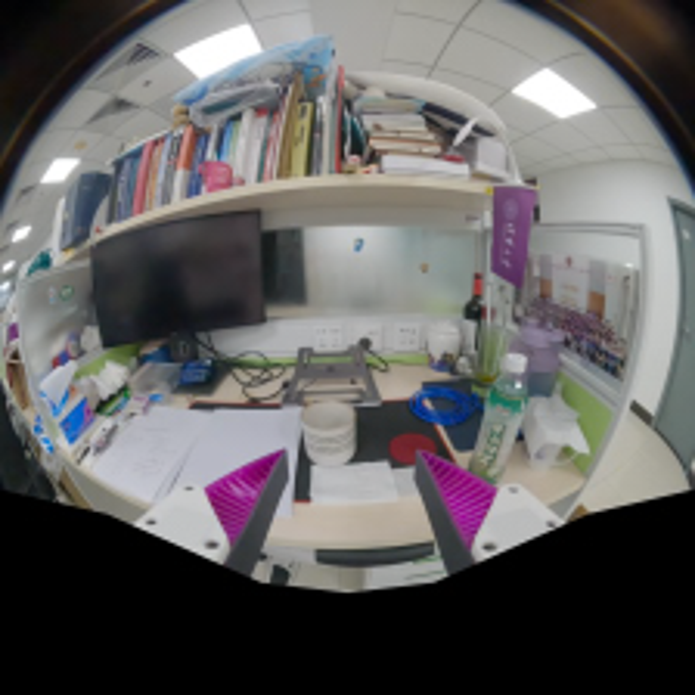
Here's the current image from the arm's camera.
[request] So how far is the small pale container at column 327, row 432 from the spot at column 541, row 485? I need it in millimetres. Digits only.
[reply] 365
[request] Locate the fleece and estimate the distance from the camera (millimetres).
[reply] fleece not visible
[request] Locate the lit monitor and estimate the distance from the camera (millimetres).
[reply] can't see any lit monitor
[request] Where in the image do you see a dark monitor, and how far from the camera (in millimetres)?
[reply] column 175, row 274, 607 mm
